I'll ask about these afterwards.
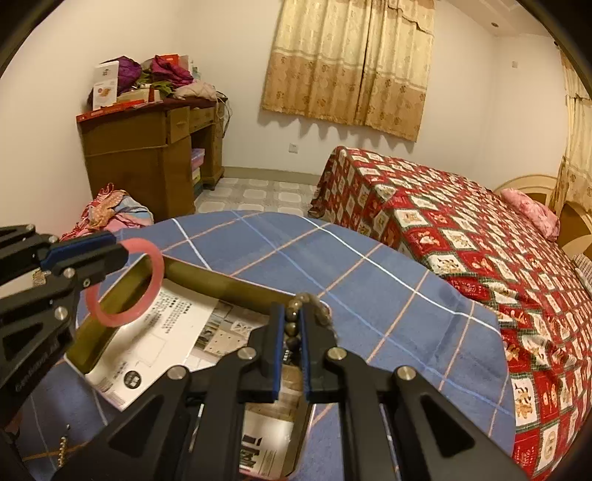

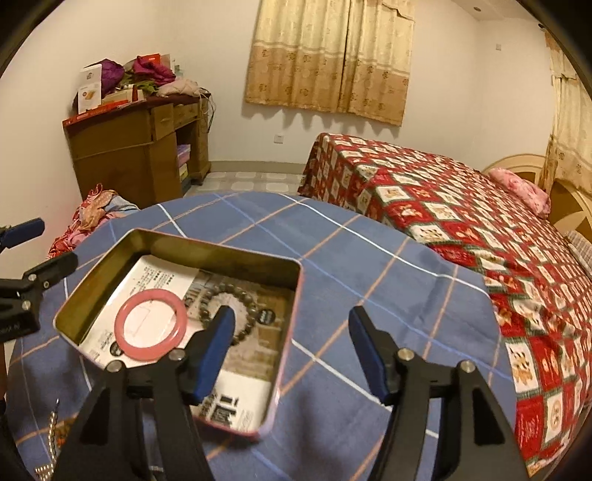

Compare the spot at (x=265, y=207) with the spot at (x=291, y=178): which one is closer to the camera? the spot at (x=265, y=207)
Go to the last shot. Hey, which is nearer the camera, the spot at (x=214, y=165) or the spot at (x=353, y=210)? the spot at (x=353, y=210)
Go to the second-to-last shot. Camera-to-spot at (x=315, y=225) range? 0.371m
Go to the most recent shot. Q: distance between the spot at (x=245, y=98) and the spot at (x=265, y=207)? 1.914m
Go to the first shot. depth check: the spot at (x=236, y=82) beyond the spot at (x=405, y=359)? yes
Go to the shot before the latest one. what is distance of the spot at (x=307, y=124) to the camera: 1.870m
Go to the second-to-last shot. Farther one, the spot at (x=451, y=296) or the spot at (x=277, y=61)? the spot at (x=277, y=61)
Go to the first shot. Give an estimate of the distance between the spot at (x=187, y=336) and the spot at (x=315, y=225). 0.259m
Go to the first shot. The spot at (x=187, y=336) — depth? 0.195m
